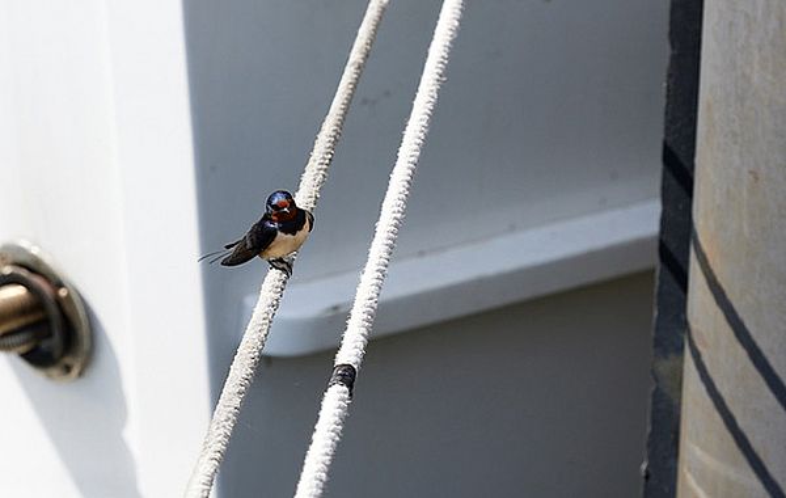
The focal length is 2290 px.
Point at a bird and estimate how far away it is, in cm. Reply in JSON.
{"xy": [270, 235], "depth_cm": 258.7}
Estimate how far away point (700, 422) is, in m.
2.923
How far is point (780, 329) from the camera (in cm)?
275.4
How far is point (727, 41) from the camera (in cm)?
279.6
